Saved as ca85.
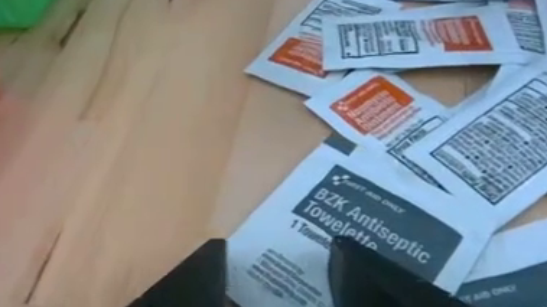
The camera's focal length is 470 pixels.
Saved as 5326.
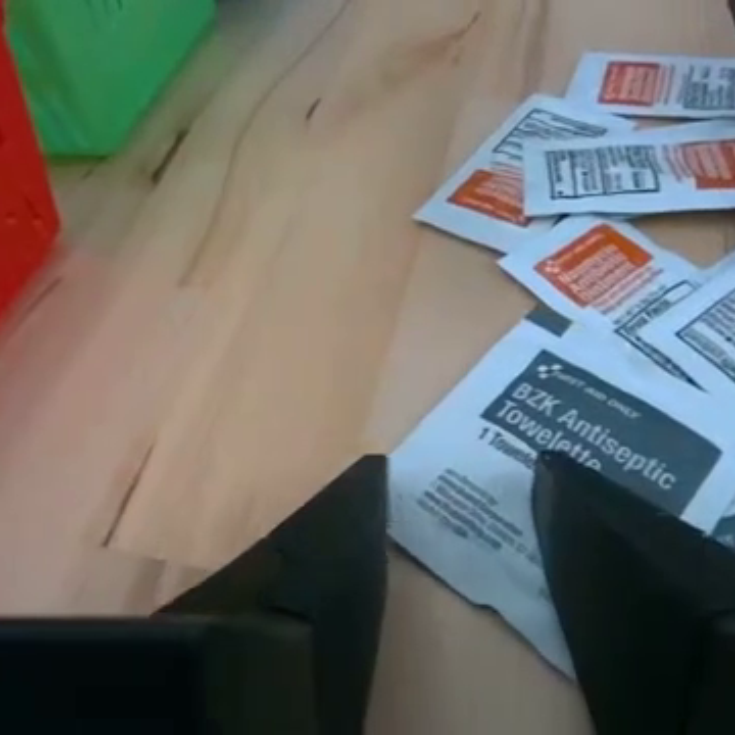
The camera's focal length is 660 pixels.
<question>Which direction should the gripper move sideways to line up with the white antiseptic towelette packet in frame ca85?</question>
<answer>right</answer>
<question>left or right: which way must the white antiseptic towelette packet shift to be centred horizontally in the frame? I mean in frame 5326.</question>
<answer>left</answer>
